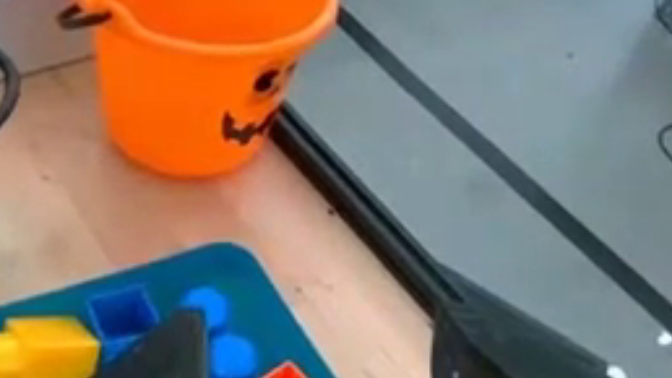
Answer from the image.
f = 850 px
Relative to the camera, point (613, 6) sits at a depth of 276.0 cm.
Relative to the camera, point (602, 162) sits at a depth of 215.8 cm.
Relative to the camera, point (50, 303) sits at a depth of 40.5 cm.
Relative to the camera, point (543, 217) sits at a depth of 196.1 cm.
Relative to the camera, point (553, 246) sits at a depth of 190.5 cm.
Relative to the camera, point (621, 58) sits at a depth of 254.7 cm.
